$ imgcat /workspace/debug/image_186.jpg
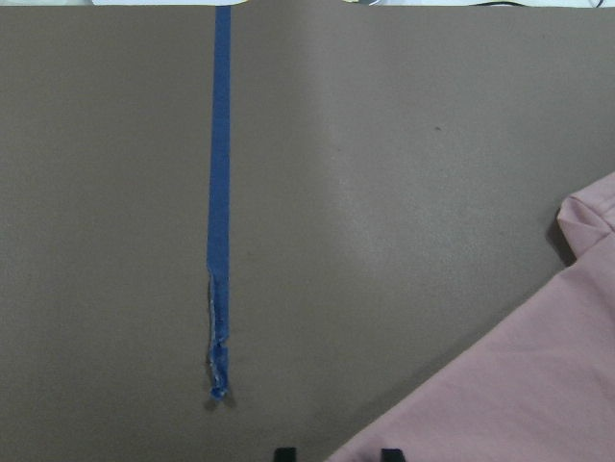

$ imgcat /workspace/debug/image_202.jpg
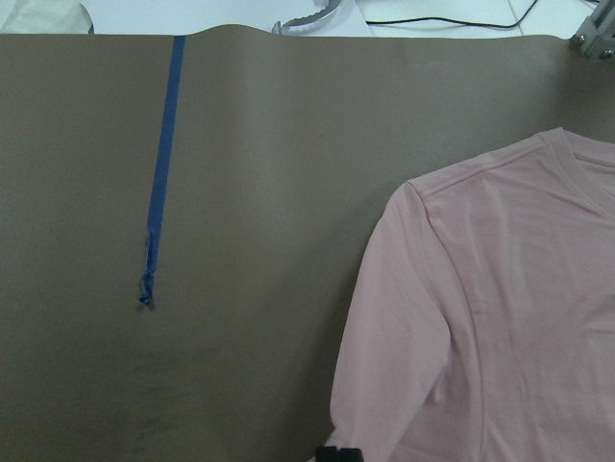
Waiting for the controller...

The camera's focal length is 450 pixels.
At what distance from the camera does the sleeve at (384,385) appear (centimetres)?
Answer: 22.5
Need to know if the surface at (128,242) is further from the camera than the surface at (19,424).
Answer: Yes
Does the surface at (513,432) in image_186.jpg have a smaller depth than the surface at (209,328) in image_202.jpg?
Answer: Yes
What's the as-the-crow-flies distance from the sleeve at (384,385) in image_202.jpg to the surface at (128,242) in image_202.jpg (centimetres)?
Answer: 19.1
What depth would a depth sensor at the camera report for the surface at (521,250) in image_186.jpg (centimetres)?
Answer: 21.4
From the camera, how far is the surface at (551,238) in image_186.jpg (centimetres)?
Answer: 21.8
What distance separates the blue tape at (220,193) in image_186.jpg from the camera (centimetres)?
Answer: 22.1
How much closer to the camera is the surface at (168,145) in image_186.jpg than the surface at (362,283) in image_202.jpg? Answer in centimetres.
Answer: 3.5
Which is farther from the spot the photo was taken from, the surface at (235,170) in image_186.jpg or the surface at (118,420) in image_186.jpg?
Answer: surface at (235,170) in image_186.jpg
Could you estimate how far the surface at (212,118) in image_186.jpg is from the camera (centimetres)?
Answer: 24.7
